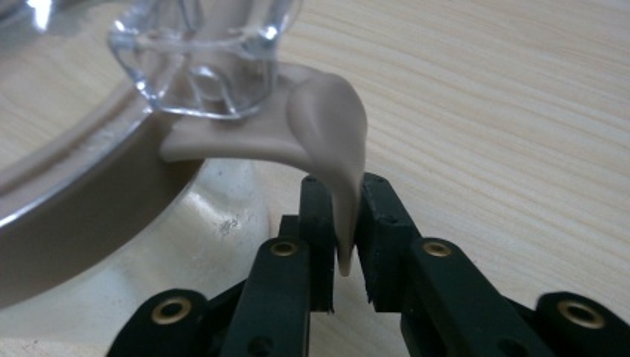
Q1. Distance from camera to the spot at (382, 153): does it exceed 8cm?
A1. Yes.

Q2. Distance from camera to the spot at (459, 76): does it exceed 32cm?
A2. No.

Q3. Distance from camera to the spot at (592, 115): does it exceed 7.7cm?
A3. Yes.

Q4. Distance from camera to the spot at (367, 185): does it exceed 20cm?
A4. No.

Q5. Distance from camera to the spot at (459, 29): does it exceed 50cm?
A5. No.

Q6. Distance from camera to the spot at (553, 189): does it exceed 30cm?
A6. No.

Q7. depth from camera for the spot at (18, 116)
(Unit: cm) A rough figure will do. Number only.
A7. 16

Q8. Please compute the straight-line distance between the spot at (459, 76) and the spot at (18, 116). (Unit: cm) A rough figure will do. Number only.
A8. 23

